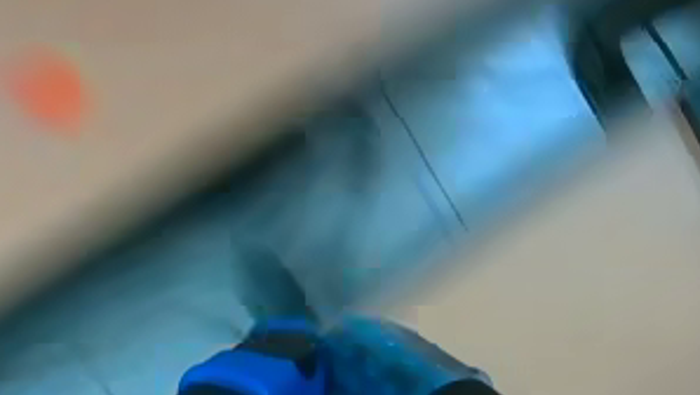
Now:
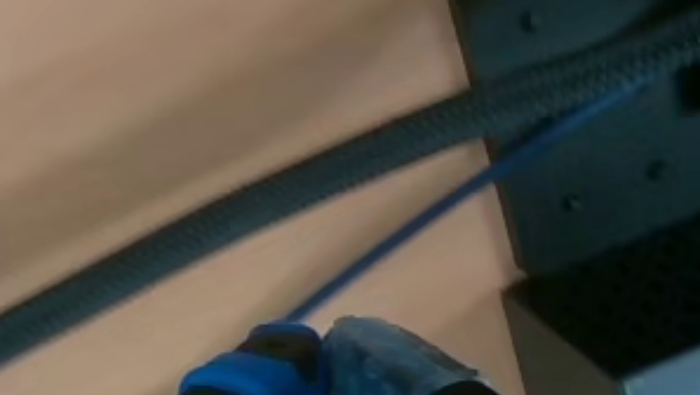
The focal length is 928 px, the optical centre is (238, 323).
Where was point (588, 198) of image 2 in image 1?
out of view
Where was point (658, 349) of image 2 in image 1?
out of view
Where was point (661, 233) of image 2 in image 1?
out of view
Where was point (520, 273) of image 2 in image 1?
out of view
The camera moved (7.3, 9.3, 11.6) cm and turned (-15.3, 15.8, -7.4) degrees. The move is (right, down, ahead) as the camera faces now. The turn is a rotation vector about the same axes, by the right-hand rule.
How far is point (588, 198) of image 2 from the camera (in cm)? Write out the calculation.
In image 1: out of view, so can't triangulate
Depth by eye ≈ 29.5 cm
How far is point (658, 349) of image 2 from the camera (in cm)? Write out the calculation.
In image 1: out of view, so can't triangulate
Depth by eye ≈ 24.8 cm
